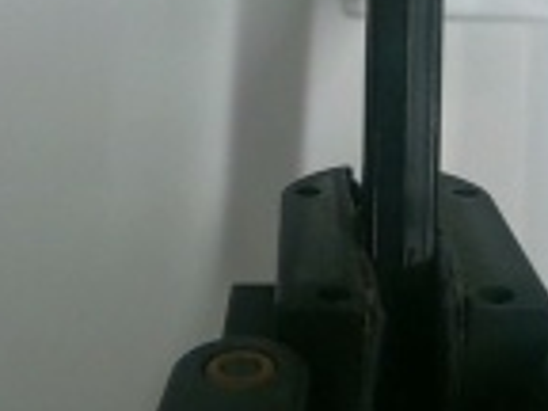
The nearer to the camera, of pixel (508, 374) and pixel (336, 123), is pixel (508, 374).
In camera coordinates, pixel (401, 230) has a depth of 9 cm.
Comparing how far pixel (340, 119) and pixel (405, 401) are from the camera, the farther is pixel (340, 119).
